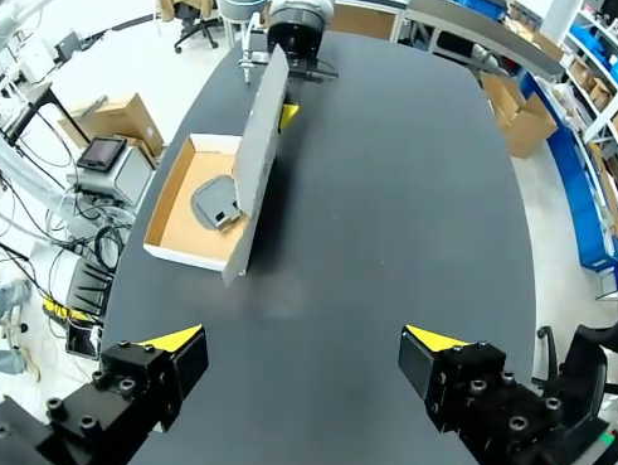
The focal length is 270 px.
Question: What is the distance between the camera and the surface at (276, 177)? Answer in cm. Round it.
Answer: It's roughly 40cm from the lens.

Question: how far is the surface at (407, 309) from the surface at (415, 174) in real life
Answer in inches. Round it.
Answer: About 9in.

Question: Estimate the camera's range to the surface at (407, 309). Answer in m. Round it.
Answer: Looks like 0.33m.

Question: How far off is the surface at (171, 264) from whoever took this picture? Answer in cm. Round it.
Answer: Roughly 34cm from the viewpoint.

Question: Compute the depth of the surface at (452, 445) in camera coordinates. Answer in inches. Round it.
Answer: Roughly 10in from the viewpoint.

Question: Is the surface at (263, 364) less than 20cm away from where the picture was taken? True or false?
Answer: false

